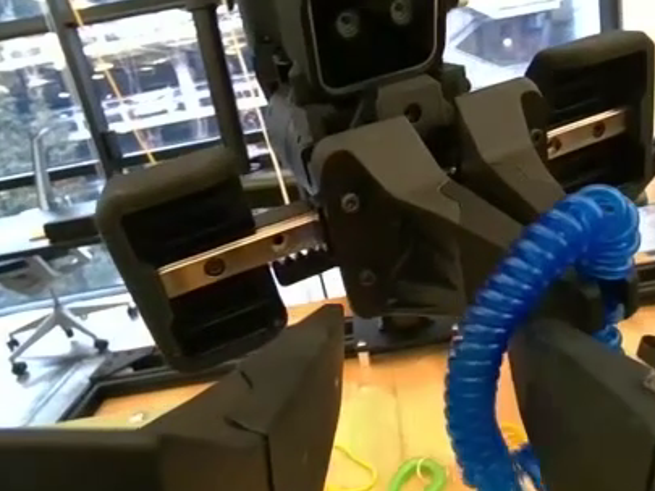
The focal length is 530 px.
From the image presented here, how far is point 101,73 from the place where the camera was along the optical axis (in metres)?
3.173

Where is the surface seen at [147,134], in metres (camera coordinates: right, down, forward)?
(-1.077, -0.673, 3.267)

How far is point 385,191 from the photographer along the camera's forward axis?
13.7cm

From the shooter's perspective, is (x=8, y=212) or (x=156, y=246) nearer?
(x=156, y=246)

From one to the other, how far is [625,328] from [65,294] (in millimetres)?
3080

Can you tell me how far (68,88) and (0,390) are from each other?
1.670m

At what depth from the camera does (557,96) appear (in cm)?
17.8

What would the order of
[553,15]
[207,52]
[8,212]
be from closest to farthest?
[207,52], [553,15], [8,212]

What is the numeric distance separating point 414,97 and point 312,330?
0.106 m

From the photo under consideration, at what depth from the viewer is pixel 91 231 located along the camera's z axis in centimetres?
183.3

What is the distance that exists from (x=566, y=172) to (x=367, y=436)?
346mm

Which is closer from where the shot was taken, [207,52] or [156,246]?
[156,246]

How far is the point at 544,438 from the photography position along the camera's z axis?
8.5 cm

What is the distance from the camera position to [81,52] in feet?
10.149

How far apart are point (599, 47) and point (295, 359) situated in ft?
0.505

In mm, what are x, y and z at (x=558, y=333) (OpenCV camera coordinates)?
(40, 15, 86)

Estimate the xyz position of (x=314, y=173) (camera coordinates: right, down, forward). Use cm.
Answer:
(-0.3, -2.0, 14.6)

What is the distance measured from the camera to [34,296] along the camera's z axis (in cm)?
312.5

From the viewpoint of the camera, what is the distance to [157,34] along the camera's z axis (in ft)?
10.210

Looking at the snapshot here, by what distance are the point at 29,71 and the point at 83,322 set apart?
4.769 ft

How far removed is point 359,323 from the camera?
2.043ft

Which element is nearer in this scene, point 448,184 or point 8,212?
point 448,184

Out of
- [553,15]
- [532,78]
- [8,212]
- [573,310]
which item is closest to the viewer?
[573,310]
